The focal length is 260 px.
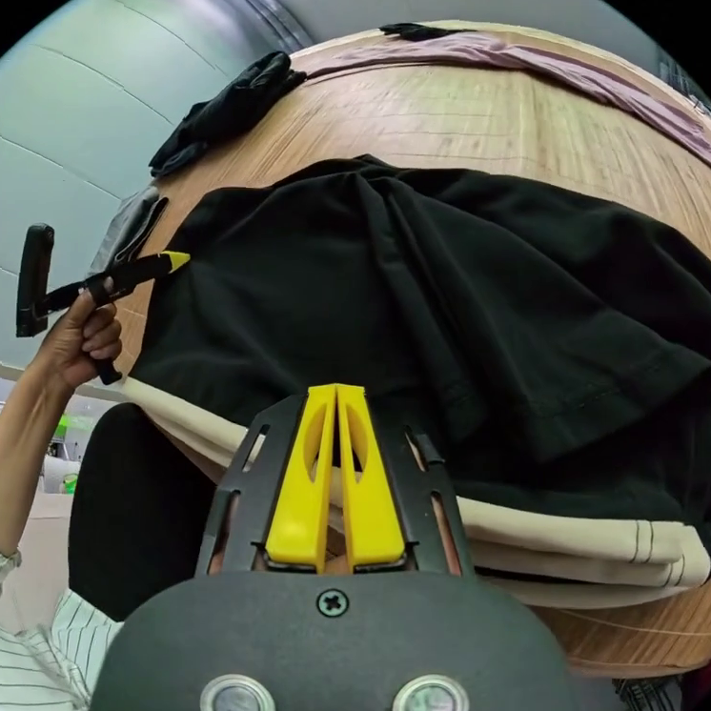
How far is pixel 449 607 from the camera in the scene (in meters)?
0.036

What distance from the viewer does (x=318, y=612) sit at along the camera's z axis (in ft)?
0.115

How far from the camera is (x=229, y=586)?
3.7 cm

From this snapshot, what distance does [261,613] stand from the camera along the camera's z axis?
0.033m

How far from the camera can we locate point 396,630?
3.2cm

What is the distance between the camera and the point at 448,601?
37 millimetres

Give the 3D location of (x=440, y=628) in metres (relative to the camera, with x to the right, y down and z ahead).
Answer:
(0.018, 0.052, 0.032)

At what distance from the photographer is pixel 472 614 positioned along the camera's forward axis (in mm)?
34

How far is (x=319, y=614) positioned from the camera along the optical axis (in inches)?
1.36

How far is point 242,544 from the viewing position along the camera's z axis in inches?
2.02

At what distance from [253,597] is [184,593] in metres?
0.017

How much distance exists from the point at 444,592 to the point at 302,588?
30 mm

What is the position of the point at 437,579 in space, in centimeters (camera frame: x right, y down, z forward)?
(1.9, 4.6, 4.1)

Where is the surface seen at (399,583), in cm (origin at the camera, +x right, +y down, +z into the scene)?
(1.0, 4.6, 4.1)
